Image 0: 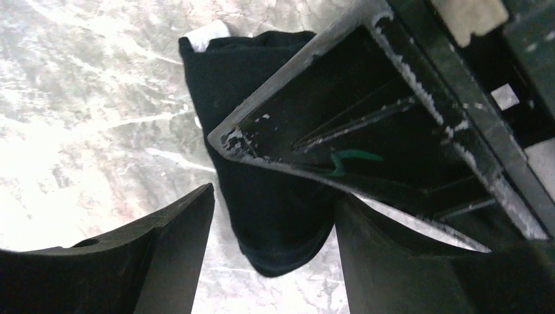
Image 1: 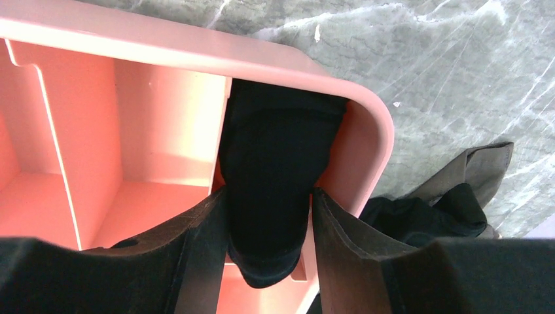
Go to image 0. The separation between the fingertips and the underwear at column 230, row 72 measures 0.07 m.
